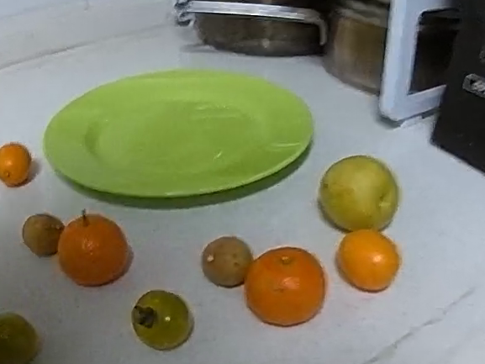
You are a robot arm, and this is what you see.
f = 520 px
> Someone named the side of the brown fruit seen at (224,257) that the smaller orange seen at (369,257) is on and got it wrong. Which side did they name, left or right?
left
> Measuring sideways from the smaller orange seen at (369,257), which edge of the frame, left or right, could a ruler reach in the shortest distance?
right
